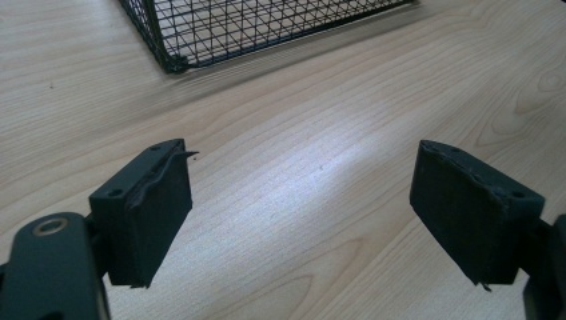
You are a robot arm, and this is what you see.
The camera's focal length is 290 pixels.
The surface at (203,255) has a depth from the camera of 163 mm.
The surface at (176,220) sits 97 mm from the camera.
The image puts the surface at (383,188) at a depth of 203 mm.
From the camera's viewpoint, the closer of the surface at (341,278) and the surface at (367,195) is the surface at (341,278).
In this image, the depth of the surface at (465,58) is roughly 301 mm.
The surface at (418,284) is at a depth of 170 mm.
